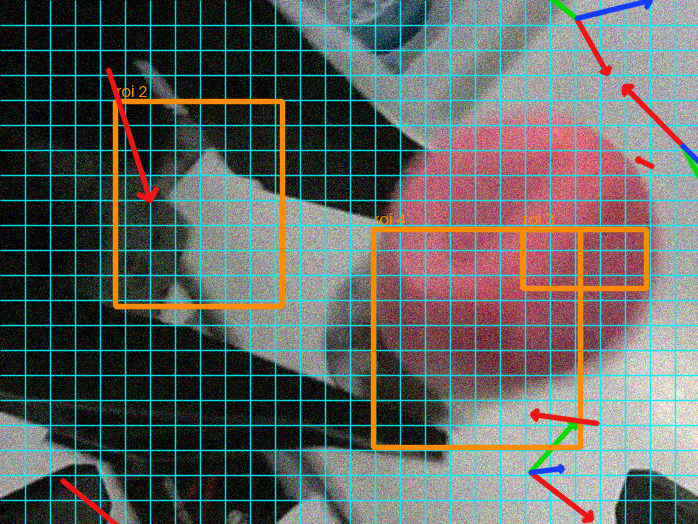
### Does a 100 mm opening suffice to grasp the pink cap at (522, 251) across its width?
Yes.

